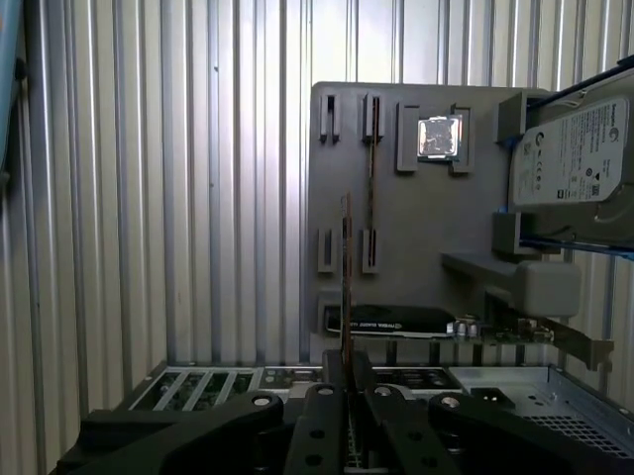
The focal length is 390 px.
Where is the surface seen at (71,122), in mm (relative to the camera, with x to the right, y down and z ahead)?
(-210, -102, 331)

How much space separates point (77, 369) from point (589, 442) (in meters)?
0.407

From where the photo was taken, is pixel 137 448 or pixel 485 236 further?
pixel 485 236

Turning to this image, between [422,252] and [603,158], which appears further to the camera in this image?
[422,252]

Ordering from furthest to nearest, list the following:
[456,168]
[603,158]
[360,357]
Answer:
[456,168] > [603,158] > [360,357]

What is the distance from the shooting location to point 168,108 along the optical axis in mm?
331

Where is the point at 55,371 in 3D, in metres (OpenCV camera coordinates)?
(-0.233, 0.116, 0.345)

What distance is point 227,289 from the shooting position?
0.343 m

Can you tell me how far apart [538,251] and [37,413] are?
0.450 metres

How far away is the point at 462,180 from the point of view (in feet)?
1.094

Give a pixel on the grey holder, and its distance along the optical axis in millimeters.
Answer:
(417, 229), 335 millimeters

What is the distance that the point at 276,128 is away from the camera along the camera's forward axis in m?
0.334

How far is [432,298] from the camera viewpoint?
1.114 ft

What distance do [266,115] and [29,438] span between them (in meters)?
0.358

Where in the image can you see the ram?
[346,282]

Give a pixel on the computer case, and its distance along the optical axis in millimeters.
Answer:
(556,397), 322 millimeters

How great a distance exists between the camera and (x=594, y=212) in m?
0.235

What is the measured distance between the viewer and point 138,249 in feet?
1.113

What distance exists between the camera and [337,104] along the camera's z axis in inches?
12.25

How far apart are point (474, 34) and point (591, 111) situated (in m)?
0.140
